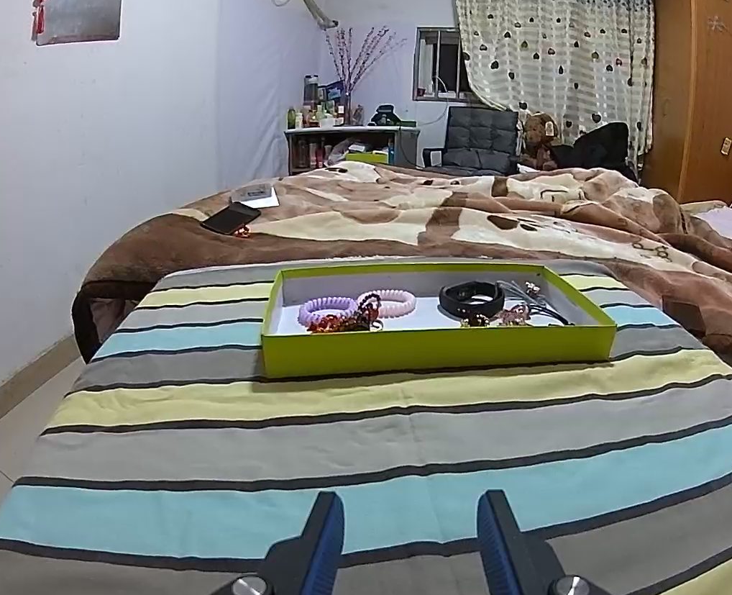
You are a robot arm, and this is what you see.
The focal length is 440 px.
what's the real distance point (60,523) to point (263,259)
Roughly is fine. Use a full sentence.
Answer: The estimated distance from point (263,259) to point (60,523) is 63 cm.
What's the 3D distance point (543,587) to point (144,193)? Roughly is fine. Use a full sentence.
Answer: Taking depth into account, point (543,587) and point (144,193) are 196 cm apart.
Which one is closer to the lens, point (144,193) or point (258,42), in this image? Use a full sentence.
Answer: Of the two, point (144,193) and point (258,42), the one nearest the camera is point (144,193).
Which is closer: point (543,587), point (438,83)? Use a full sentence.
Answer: Comparing point (543,587) with point (438,83), the nearer to the camera is point (543,587).
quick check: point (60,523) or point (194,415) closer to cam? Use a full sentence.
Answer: Comparing point (60,523) and point (194,415), the smaller distance from the camera belongs to point (60,523).
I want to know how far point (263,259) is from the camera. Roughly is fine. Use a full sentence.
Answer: Along the camera's viewing axis, point (263,259) is 78 cm out.
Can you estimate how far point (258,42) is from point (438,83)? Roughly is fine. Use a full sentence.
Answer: A straight line from point (438,83) to point (258,42) would be 119 cm long.
